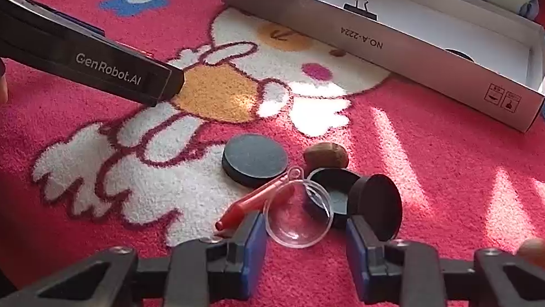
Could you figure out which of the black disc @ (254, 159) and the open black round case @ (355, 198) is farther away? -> The more distant is the black disc.
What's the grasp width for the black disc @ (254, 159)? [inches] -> Around 1.3 in, I'd say.
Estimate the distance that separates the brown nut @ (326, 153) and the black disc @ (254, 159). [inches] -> roughly 1.4 in
